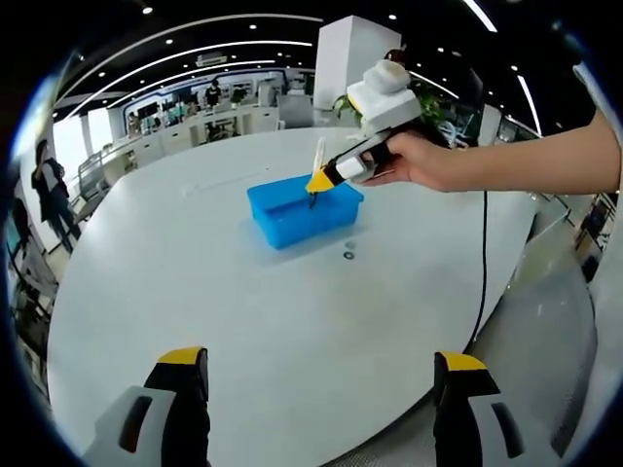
Tell me if the spot at (343, 81) is farther away than the spot at (360, 302). Yes or no?
=> Yes.
What is the distance between the camera and the spot at (386, 131)?
=> 20 centimeters.
Does the gap between the lens and the spot at (282, 95) exceed 400 centimeters? Yes or no?
=> No.
Distance of the spot at (237, 345) from the lens?
=> 20 centimeters.
the depth at the spot at (337, 341)?
=> 21 centimeters.
How much distance separates the camera from the spot at (355, 171)?
=> 23 centimeters.
Distance of the spot at (386, 131) relative to the spot at (337, 341)?
=> 24 centimeters.
